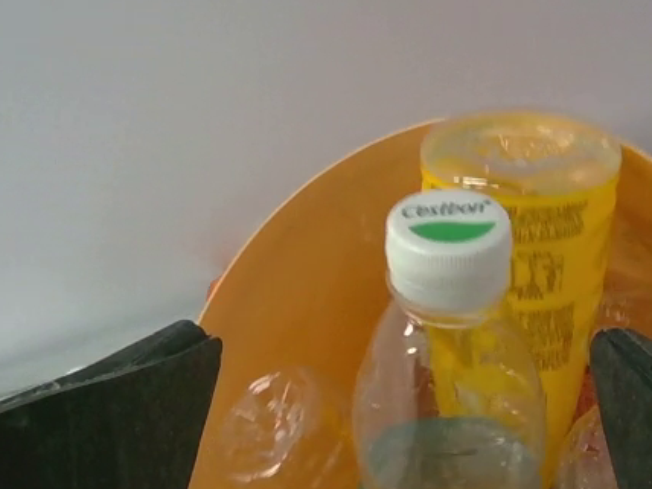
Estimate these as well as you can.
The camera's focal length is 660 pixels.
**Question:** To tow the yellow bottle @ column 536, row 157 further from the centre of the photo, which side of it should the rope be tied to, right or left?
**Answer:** right

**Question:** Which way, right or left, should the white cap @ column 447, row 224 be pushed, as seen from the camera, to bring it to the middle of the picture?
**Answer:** left

